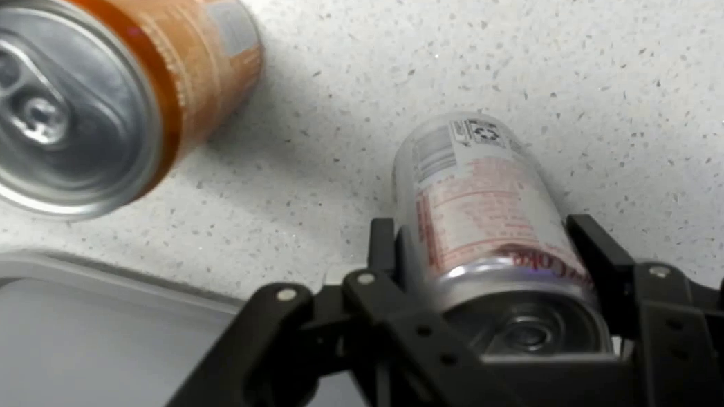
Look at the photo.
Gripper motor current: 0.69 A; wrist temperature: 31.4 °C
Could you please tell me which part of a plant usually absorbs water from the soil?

The roots

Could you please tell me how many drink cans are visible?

There are two drink cans visible.

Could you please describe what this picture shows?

A black gripper is positioned around a silver drink can on a pale speckled surface, with an orange can and the edge of a grey object also in view.

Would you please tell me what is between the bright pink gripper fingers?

The gripper fingers are actually black rather than pink, and a can is between them.

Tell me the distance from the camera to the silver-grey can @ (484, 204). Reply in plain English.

The depth of the silver-grey can @ (484, 204) is 14.5 cm.

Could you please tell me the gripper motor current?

The gripper motor current is 0.69 A.

